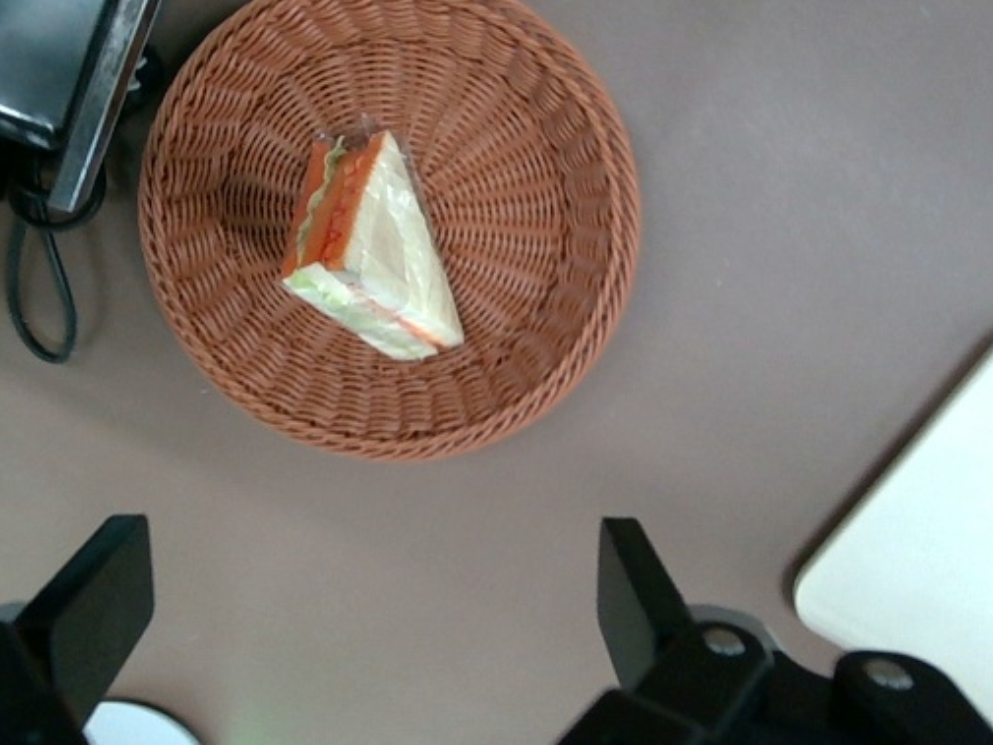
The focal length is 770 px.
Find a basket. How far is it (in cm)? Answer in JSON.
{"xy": [569, 195], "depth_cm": 47.0}
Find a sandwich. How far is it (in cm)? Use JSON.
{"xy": [370, 244], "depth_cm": 39.2}
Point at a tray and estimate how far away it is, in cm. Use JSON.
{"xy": [964, 569], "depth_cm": 53.8}
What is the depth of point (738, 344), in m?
0.506
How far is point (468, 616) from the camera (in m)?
0.576
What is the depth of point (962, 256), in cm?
48.1
